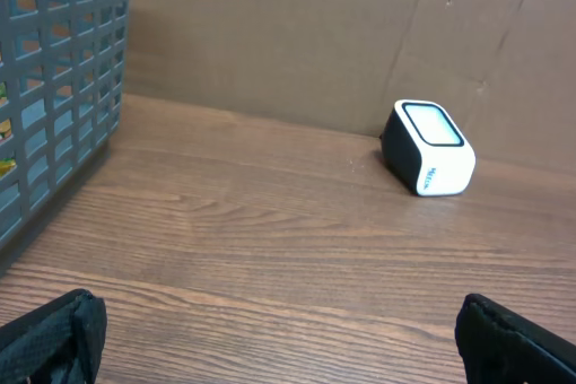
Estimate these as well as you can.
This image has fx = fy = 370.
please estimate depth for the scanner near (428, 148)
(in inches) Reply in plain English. The scanner near (428, 148) appears at a camera distance of 18 in.
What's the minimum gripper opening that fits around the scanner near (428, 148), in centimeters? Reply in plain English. For the scanner near (428, 148), the width is 11 cm.
